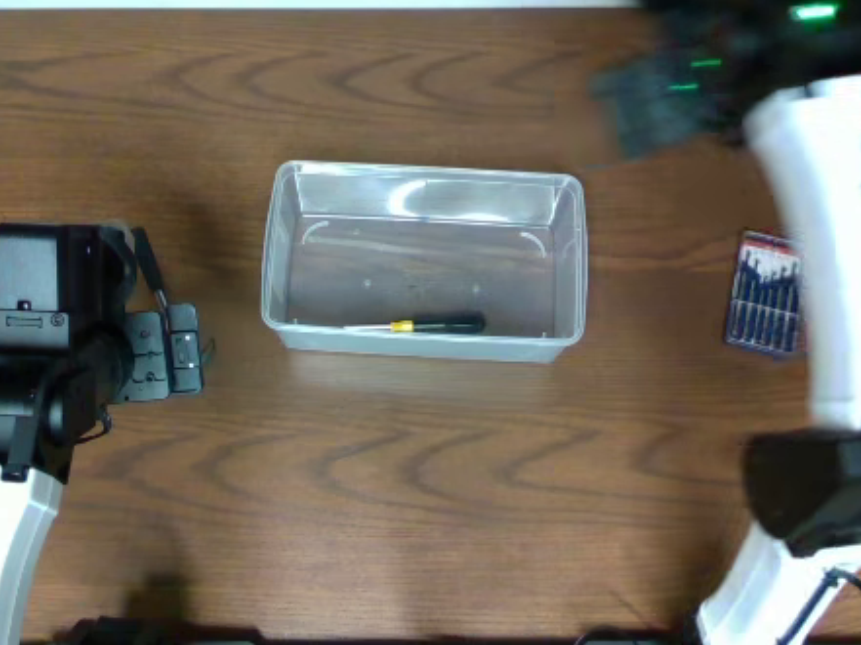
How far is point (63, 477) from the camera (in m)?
0.482
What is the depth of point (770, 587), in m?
0.571
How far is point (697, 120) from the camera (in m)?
0.625
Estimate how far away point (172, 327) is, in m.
0.655
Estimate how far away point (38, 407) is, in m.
0.447
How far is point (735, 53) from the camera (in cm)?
47.3
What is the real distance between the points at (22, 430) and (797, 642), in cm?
53.7
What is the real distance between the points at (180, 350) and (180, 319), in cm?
2.3
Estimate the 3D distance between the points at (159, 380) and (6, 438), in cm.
19.4
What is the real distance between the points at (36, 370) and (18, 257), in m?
0.077
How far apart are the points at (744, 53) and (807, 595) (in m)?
0.339
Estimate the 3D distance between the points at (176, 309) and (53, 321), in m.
0.156
